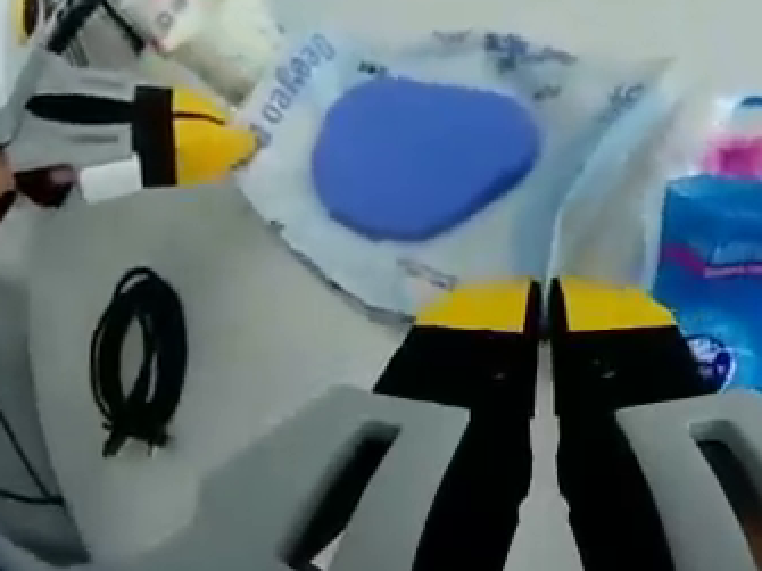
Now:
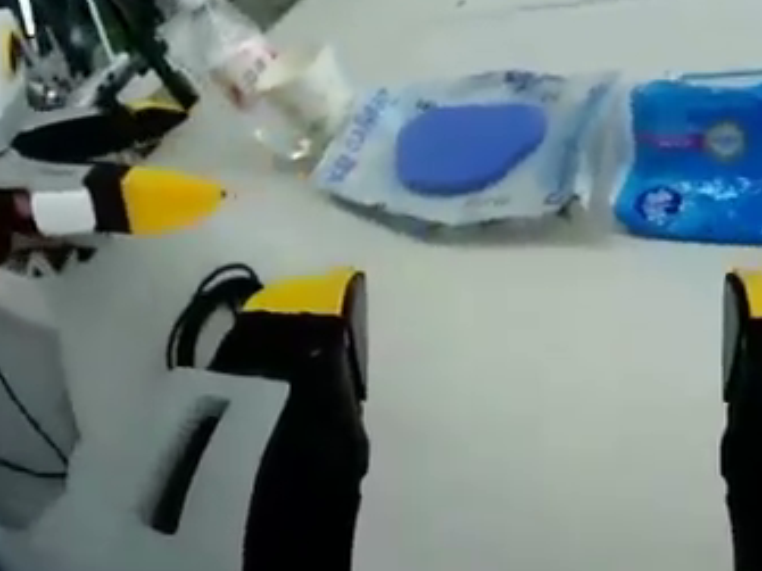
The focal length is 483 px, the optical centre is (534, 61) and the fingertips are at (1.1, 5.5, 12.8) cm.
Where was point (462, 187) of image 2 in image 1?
[398, 231]
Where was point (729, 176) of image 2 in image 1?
out of view
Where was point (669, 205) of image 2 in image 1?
[715, 366]
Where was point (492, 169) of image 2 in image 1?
[448, 207]
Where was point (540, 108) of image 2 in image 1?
[531, 110]
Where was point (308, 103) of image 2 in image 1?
[222, 68]
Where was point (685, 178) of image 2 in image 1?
[753, 318]
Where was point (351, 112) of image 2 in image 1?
[276, 62]
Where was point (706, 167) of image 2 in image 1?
out of view
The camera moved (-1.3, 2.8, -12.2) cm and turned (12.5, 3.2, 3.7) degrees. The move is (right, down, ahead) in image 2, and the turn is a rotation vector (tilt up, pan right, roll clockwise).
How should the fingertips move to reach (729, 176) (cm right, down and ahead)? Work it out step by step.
Same point in image 1: out of view, so can't triangulate
Depth ≈ 20.4 cm
Right of the camera ≈ 8.9 cm
Down from the camera ≈ 5.3 cm
From the fingertips = (right, down, depth) − fingertips = (8.9, 5.3, 20.4) − (1.1, 5.5, 12.8) = (7.8, -0.2, 7.6) cm
Between the fingers? no
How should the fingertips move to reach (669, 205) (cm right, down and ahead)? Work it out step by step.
Same point in image 1: (715, 366)
Lens distortion: too large to triangulate
Depth ≈ 20.6 cm
Right of the camera ≈ 6.1 cm
Down from the camera ≈ 6.6 cm
From the fingertips = (right, down, depth) − fingertips = (6.1, 6.6, 20.6) − (1.1, 5.5, 12.8) = (5.0, 1.1, 7.8) cm
Between the fingers? no
